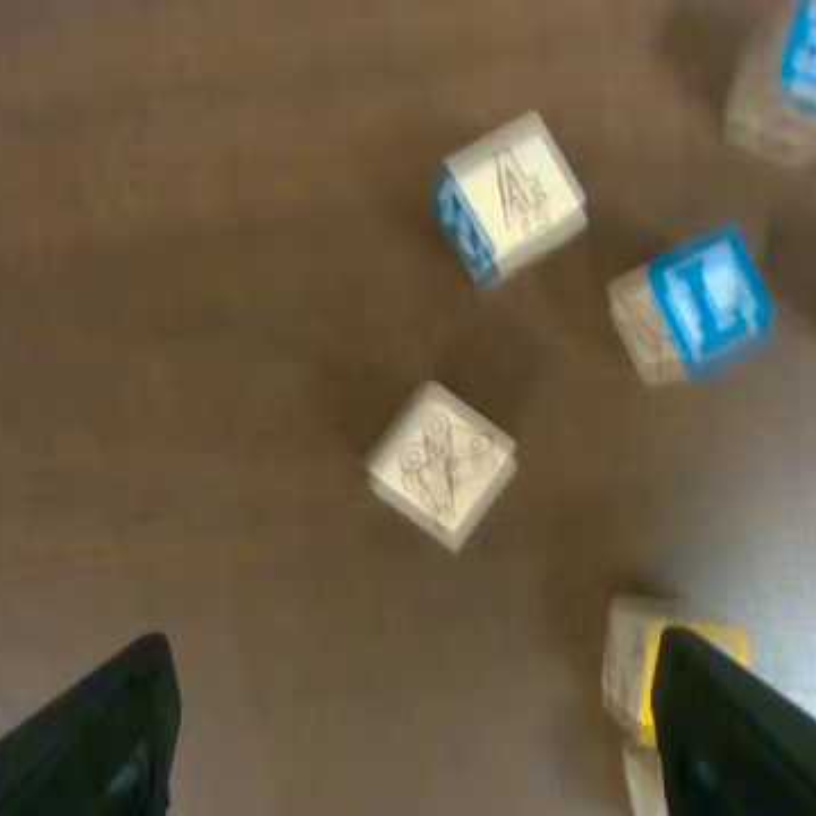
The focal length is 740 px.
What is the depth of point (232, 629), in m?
0.227
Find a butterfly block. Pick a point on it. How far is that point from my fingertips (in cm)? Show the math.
Where the fingertips would meet: at (414, 670), depth ≈ 9.5 cm
Butterfly block: at (506, 193), depth ≈ 20.6 cm
Ahead = object depth − fingertip depth = 20.6 − 9.5 = 11.1 cm
Right of the fingertips ≈ 2.5 cm
Down from the fingertips ≈ -9.4 cm
Total distance = √(ahead² + right² + down²) = √(11.1² + 2.5² + (-9.4)²) = 14.8 cm
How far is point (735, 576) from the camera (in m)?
0.244
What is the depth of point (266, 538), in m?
0.228
